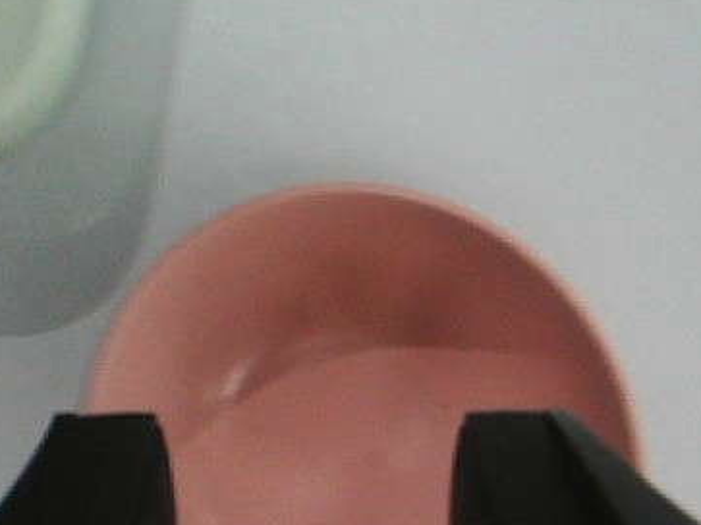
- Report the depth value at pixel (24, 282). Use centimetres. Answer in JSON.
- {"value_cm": 29.5}
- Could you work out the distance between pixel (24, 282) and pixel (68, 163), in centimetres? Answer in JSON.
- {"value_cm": 4.1}
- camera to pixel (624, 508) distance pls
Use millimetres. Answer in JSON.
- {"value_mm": 90}
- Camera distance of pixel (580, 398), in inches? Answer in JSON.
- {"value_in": 9.9}
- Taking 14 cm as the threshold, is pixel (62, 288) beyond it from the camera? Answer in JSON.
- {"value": true}
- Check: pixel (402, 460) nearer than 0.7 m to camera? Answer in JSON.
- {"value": true}
